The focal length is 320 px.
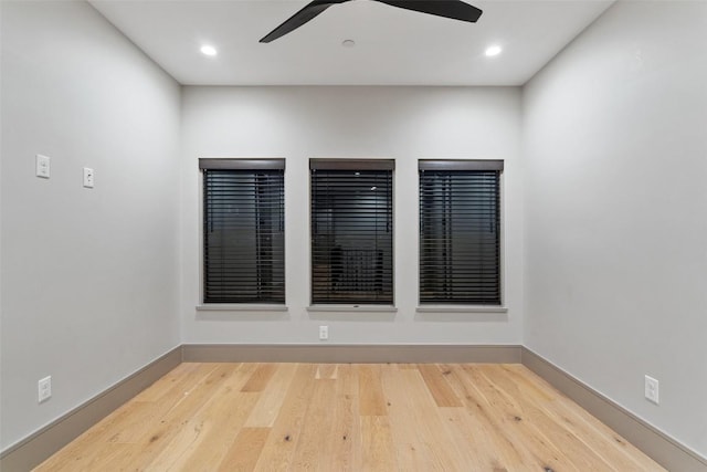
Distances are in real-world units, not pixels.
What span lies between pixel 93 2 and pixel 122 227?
1.45 meters

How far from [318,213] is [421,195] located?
1040 mm

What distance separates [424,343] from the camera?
3.10m

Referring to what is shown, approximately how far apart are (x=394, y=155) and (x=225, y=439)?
2.61 meters

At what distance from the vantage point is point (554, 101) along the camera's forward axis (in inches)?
104

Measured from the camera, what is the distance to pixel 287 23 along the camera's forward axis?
1823 mm

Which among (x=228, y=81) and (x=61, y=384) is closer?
(x=61, y=384)

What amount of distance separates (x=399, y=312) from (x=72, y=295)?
2477mm

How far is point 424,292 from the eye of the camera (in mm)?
3188

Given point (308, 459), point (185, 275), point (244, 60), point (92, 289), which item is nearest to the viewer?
point (308, 459)

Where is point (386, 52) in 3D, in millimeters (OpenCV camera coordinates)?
(259, -1457, 2551)

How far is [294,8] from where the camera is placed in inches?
80.8

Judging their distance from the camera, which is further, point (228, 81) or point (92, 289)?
point (228, 81)

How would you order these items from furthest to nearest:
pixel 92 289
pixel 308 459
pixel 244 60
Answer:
pixel 244 60 → pixel 92 289 → pixel 308 459

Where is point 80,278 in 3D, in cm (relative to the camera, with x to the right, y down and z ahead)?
(-170, 26, 199)

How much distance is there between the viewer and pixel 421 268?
3180 millimetres

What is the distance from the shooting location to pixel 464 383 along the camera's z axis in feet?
8.75

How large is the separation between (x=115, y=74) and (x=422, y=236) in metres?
2.79

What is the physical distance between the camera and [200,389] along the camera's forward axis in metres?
2.56

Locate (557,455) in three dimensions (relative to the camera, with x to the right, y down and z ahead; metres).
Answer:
(1.12, 1.21, 1.76)

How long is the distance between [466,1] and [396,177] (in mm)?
1464

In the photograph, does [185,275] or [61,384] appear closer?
[61,384]

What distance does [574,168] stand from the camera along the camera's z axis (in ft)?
7.89
